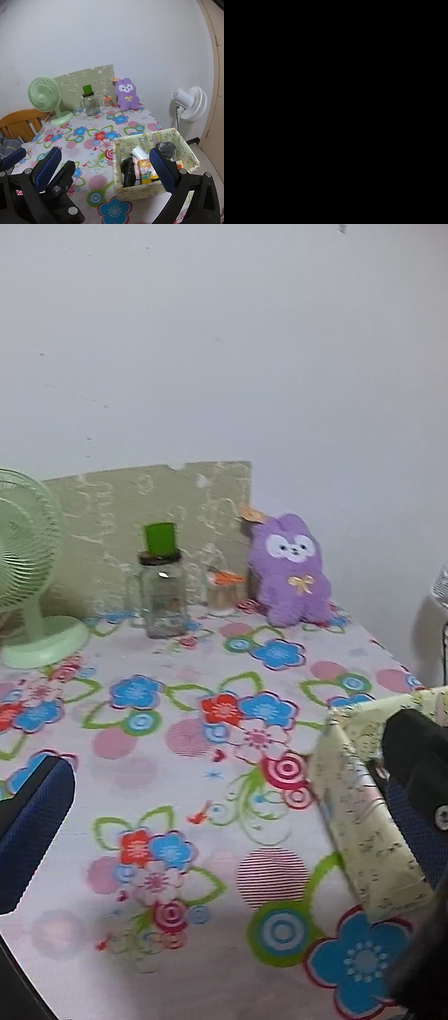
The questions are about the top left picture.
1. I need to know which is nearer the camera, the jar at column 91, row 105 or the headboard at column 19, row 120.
Should be the jar.
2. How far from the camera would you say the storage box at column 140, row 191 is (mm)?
It's about 155mm away.
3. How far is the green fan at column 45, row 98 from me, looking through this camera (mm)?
It's about 492mm away.
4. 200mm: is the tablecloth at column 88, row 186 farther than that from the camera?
Yes.
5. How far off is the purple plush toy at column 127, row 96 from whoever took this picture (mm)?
631mm or so.
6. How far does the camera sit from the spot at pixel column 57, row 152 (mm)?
Around 94mm.
